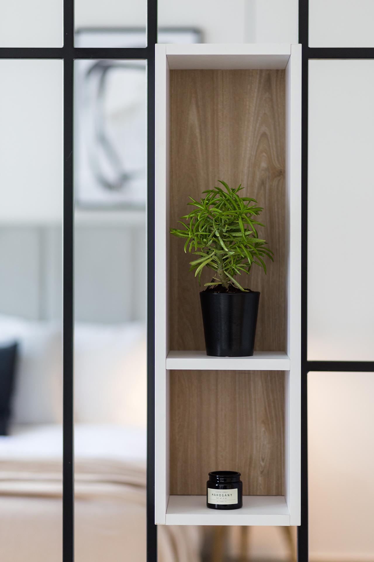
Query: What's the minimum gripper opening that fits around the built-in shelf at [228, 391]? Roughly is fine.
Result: 0.3 m
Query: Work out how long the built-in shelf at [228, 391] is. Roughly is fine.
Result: 1.0 m
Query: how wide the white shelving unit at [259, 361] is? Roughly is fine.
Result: 0.3 m
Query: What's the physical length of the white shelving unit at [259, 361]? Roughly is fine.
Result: 0.9 m
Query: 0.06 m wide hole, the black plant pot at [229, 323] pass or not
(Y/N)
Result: N
